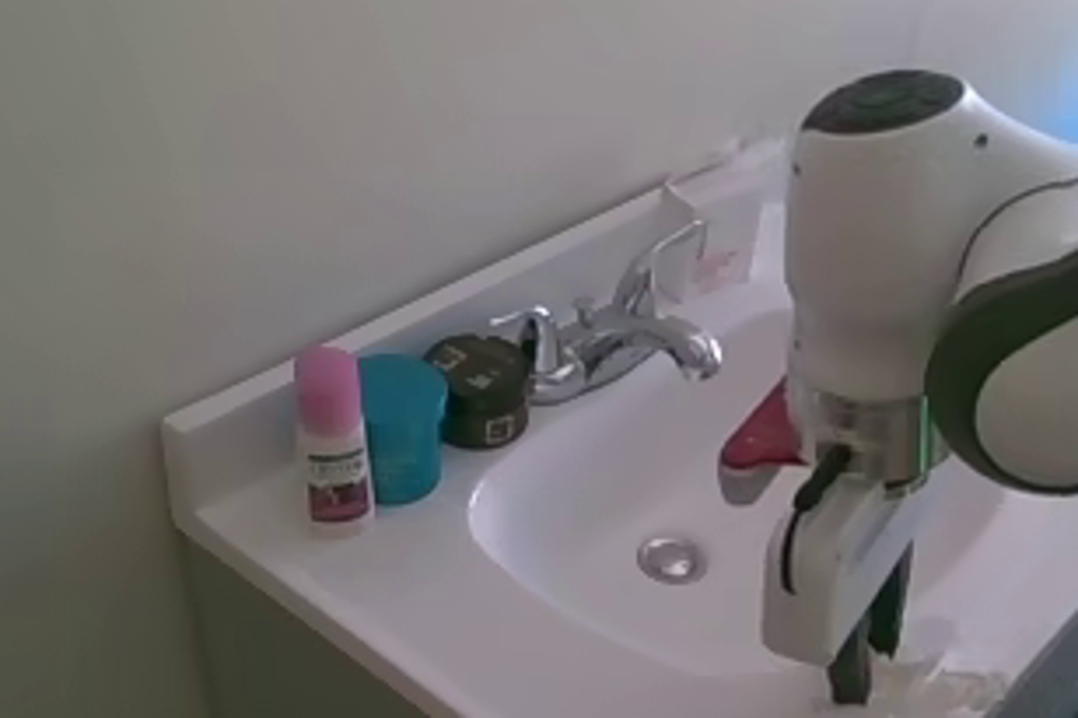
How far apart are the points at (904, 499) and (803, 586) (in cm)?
10.2
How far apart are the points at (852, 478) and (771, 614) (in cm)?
7.8
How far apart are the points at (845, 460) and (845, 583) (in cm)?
6.0
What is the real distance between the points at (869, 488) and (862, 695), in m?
0.16
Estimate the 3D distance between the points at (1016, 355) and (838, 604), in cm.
18.6
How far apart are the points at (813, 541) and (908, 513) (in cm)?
11.0
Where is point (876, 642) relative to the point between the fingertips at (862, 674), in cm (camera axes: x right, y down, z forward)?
0.9, -1.8, 0.8
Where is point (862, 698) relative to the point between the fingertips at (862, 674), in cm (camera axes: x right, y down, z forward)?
-0.3, 1.2, -2.7
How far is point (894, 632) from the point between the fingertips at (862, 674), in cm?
3.1
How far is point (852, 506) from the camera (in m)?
0.66
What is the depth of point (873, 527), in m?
0.70
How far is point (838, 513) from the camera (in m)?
0.66
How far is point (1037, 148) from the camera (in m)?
0.59
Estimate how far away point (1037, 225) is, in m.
0.57
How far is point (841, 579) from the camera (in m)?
0.67
